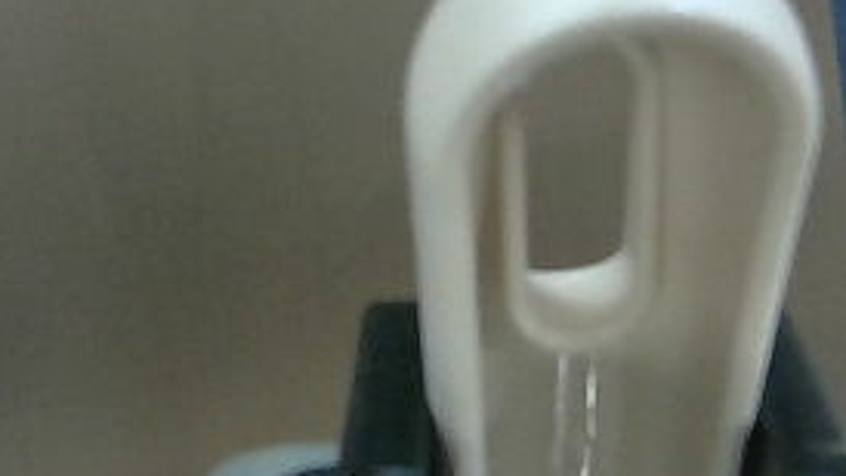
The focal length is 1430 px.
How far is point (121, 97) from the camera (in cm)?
30.7
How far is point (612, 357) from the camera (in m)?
0.151
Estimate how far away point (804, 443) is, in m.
0.126
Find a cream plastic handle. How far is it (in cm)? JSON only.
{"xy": [594, 387], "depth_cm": 15.3}
